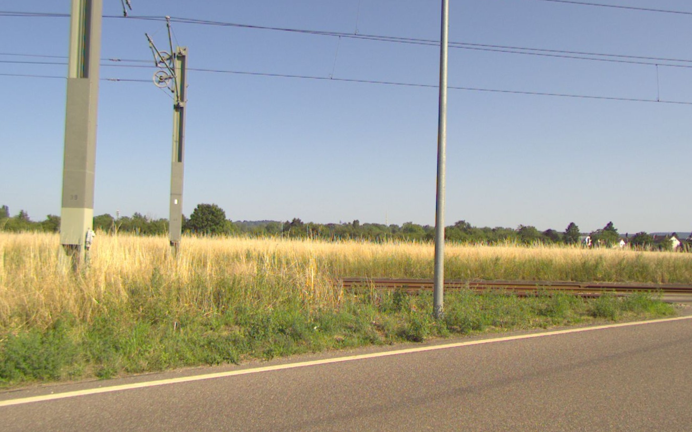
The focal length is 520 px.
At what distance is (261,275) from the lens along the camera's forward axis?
313 inches

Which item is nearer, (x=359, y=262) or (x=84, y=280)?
(x=84, y=280)

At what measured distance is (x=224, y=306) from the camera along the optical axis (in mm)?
6933

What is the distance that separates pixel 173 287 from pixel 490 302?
506cm

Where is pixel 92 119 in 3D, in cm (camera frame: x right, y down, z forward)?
(-409, -149, 813)

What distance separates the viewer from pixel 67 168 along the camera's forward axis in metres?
7.72

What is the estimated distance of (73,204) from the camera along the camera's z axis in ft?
25.4

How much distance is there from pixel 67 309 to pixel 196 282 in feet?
5.60

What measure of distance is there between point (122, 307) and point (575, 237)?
57.8 ft

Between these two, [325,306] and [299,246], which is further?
[299,246]

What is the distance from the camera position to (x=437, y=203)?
8.15m

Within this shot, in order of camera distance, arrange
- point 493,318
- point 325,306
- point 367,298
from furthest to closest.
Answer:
point 367,298, point 493,318, point 325,306

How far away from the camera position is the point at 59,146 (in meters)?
7.76

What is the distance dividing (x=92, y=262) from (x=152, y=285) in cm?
105

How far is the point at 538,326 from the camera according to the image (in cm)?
792

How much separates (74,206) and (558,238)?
1669cm

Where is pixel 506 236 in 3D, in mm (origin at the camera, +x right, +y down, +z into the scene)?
(5872, 719, 19549)

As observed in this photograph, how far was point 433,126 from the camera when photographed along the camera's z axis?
8127 mm

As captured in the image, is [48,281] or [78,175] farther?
[78,175]

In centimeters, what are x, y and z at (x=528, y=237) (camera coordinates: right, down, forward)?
(689, 79, 2022)

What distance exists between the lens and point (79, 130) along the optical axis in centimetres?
781

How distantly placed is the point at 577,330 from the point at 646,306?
10.1 feet

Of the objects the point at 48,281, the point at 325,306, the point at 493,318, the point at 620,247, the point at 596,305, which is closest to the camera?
the point at 48,281
